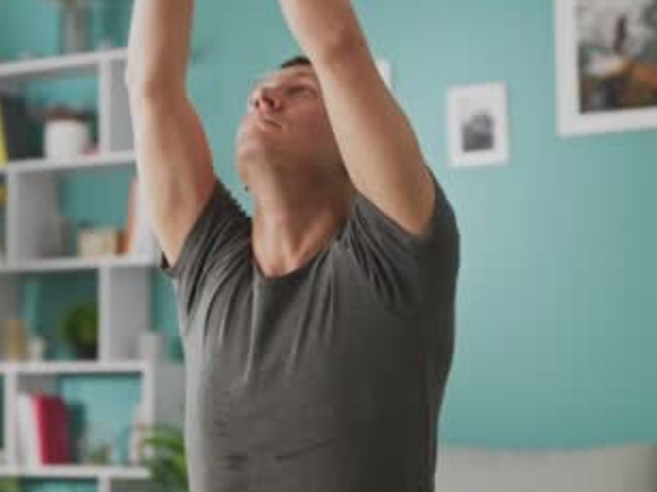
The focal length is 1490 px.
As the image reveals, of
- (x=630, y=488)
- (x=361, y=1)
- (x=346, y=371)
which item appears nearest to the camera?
(x=346, y=371)

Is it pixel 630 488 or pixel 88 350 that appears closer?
pixel 630 488

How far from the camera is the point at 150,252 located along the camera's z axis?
461 cm

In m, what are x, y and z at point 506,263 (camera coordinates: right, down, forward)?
(0.50, 0.05, 4.25)

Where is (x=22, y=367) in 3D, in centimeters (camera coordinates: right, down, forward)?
(-99, 40, 479)

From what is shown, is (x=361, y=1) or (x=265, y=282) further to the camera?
(x=361, y=1)

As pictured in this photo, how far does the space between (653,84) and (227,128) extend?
1.36 metres

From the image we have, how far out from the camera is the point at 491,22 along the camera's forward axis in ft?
14.2

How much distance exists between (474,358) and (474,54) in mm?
877

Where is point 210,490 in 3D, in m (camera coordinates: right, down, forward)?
(-0.09, 0.18, 1.08)

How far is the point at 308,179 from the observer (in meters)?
1.15

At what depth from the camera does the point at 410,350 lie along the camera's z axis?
1034 mm

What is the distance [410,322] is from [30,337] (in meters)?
4.15

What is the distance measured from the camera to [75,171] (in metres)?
5.01

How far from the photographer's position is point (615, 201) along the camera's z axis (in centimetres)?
412

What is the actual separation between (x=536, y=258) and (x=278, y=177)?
3141 millimetres

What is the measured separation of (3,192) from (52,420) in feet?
2.72

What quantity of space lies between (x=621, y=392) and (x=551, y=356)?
0.71 ft

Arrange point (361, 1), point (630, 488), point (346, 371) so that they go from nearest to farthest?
point (346, 371)
point (630, 488)
point (361, 1)

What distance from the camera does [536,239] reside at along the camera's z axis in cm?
422

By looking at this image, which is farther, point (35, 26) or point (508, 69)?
point (35, 26)

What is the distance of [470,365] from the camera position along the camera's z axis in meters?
4.28

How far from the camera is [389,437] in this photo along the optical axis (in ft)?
3.37
